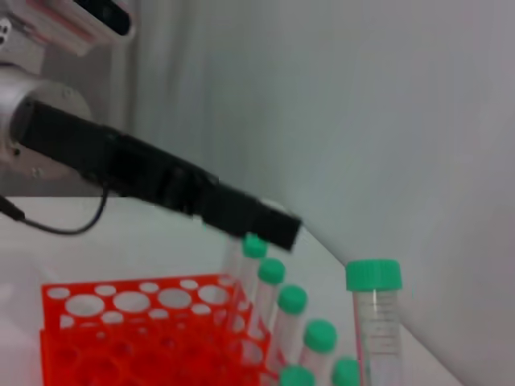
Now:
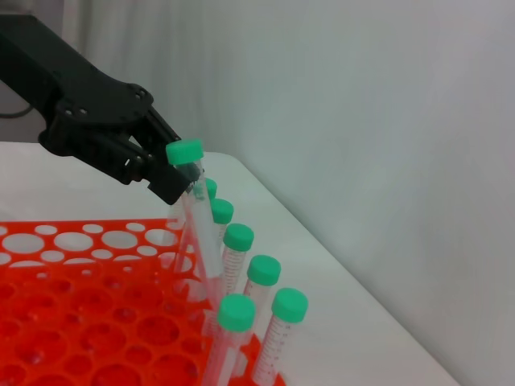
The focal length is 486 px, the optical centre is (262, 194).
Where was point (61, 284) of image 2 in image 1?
[121, 347]
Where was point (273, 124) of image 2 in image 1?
[319, 171]
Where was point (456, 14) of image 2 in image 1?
[503, 65]
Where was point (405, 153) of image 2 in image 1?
[457, 203]
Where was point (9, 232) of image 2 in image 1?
[71, 294]
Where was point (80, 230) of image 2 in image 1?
[137, 289]
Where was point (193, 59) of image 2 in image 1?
[237, 109]
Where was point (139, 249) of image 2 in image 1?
[193, 308]
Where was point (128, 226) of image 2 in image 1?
[182, 283]
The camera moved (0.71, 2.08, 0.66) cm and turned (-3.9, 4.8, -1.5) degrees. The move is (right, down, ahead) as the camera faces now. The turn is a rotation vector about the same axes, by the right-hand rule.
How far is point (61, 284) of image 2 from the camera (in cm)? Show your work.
Same point in image 1: (121, 347)
Lens distortion: small
With the camera's turn undone = (121, 347) rotated by (3.9, -4.8, 1.5) degrees = (75, 311)
Shift in y = 311 - 284 = 27 px
Pixels from centre = 311 - 194 = 117 px
Depth = (focal length * move down - pixels from centre * move ahead) / shift = (486 * 2.08 - 117 * 0.66) / 27 = (1010.88 - 77.22) / 27 = 933.66 / 27 = 34.6 cm
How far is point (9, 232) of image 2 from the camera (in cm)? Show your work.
Same point in image 1: (71, 294)
Lens distortion: small
With the camera's turn undone = (71, 294) rotated by (3.9, -4.8, 1.5) degrees = (23, 257)
Shift in y = 257 - 232 = 25 px
Pixels from centre = 257 - 194 = 63 px
Depth = (focal length * move down - pixels from centre * move ahead) / shift = (486 * 2.08 - 63 * 0.66) / 25 = (1010.88 - 41.58) / 25 = 969.3 / 25 = 38.8 cm
